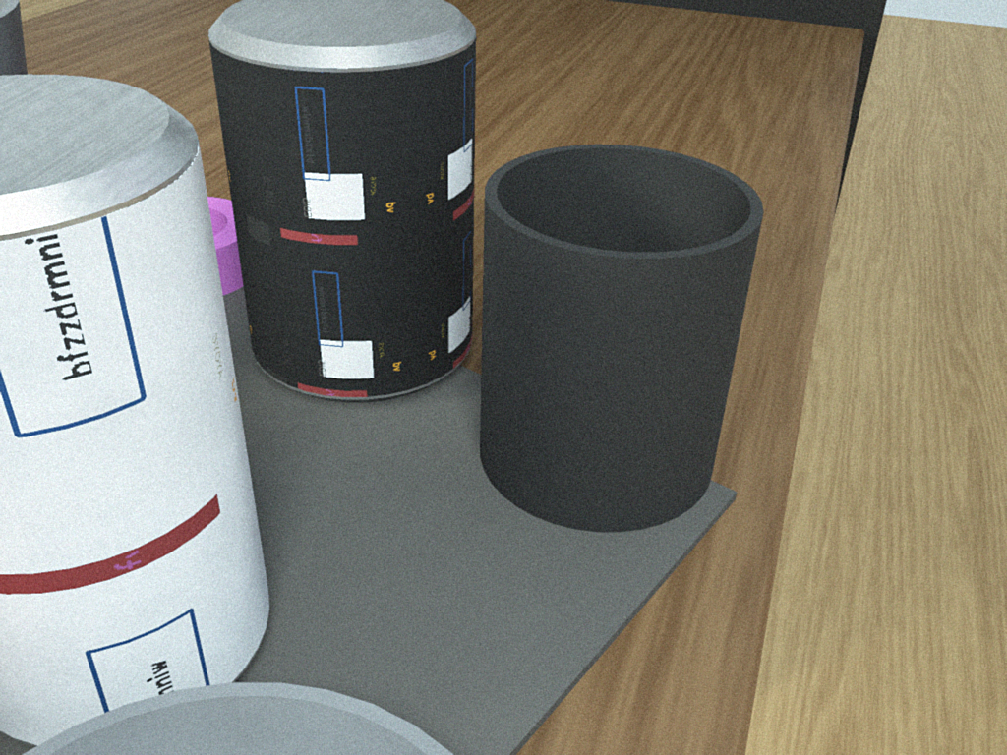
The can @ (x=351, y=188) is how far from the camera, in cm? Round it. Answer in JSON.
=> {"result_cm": 26}
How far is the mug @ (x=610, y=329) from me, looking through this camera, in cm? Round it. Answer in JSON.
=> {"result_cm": 22}
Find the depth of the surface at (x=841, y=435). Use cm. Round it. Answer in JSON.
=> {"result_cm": 165}
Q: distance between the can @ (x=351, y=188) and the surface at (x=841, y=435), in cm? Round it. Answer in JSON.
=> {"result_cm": 153}
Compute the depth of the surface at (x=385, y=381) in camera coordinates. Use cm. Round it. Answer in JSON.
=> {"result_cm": 30}
